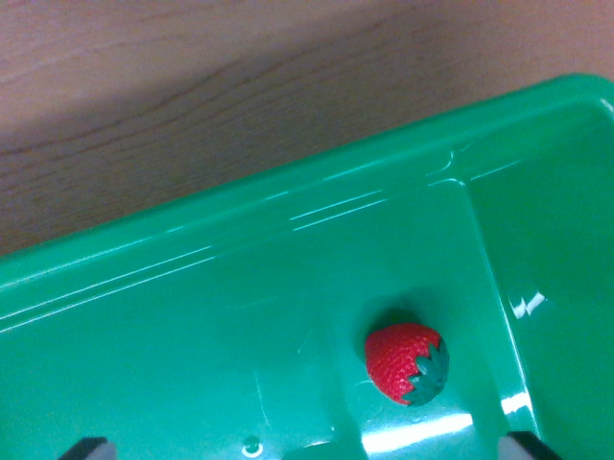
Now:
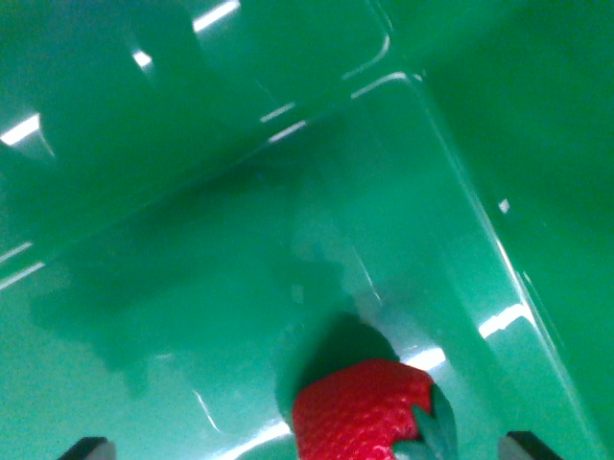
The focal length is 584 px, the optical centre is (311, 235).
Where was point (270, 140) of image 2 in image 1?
[362, 202]
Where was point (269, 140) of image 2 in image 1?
[361, 202]
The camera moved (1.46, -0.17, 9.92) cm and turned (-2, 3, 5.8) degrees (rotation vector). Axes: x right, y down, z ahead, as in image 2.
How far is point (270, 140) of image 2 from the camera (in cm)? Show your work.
Match in image 1: (362, 202)
Lens distortion: small
Without the rotation = (362, 202) rotated by (2, -3, -5.8) degrees = (327, 178)
Parallax in x = 327 - 270 = 57 px
Pixels from centre = 327 - 311 = 16 px
Depth = (focal length * move right - pixels from centre * move ahead) / parallax = (584 * 1.46 - 16 * 9.92) / 57 = (852.64 - 158.72) / 57 = 693.92 / 57 = 12.2 cm
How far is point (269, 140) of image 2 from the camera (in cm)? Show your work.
Match in image 1: (361, 202)
Lens distortion: small
Without the rotation = (361, 202) rotated by (2, -3, -5.8) degrees = (326, 178)
Parallax in x = 326 - 269 = 57 px
Pixels from centre = 326 - 311 = 15 px
Depth = (focal length * move right - pixels from centre * move ahead) / parallax = (584 * 1.46 - 15 * 9.92) / 57 = (852.64 - 148.8) / 57 = 703.84 / 57 = 12.3 cm
